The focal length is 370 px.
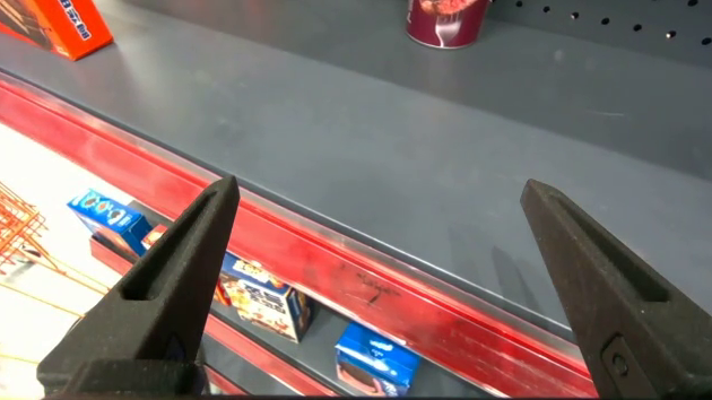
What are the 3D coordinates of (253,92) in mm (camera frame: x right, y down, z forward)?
(-72, -77, 261)

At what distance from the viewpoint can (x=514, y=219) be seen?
189 mm

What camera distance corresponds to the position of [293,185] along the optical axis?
0.683 ft

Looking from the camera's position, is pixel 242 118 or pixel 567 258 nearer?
pixel 567 258

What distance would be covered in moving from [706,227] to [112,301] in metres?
0.250

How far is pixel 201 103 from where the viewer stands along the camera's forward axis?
0.836ft

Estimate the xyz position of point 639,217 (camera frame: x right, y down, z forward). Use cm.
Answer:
(14.6, 0.9, 18.9)

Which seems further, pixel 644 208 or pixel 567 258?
pixel 644 208

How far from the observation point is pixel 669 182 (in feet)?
0.662

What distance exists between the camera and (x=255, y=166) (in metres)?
0.217

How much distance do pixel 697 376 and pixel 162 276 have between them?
10.3 cm

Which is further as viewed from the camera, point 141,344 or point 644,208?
point 644,208

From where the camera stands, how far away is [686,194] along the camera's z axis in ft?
0.645

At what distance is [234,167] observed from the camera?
217 millimetres

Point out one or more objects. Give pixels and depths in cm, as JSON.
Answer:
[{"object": "grey shelf board", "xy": [449, 145], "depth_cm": 22.4}]

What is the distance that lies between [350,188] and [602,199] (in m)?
0.136

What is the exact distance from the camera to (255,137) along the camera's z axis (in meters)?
0.232
